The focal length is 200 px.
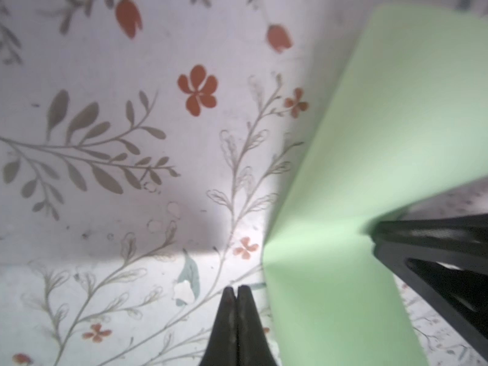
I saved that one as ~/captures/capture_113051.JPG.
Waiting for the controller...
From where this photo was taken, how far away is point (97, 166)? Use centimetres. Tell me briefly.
About 8.0 centimetres from the camera.
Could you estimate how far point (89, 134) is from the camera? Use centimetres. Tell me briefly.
Around 7.6 centimetres.
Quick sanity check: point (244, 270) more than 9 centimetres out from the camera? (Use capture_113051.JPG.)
Yes
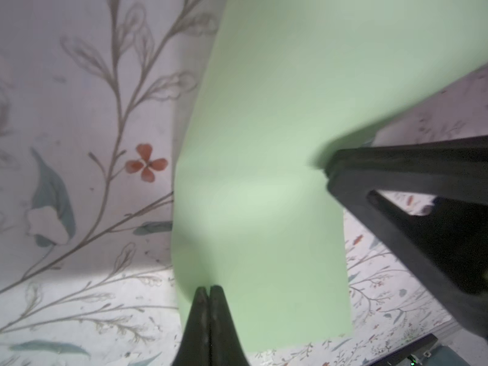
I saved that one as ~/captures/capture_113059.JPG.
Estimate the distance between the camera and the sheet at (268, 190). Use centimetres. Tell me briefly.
9.9 centimetres, roughly.
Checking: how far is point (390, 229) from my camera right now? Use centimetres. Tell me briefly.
10.1 centimetres, roughly.
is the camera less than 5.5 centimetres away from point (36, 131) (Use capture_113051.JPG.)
No
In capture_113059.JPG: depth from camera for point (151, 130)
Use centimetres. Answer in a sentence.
Its depth is about 6.8 centimetres.
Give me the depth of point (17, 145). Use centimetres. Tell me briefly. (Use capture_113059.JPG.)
Depth: 5.1 centimetres.
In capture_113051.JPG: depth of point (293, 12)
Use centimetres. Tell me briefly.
Close to 8.4 centimetres.
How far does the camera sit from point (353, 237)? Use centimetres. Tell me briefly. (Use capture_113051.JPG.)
Roughly 14.0 centimetres from the viewpoint.
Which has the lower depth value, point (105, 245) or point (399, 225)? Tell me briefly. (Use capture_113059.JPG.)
Looks like point (105, 245).
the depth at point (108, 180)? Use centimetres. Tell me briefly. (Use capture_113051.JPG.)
Around 8.3 centimetres.
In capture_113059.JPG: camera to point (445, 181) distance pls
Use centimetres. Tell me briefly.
Estimated at 8.6 centimetres.
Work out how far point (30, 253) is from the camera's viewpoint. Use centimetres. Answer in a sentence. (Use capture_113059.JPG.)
The camera is 6.4 centimetres from point (30, 253).
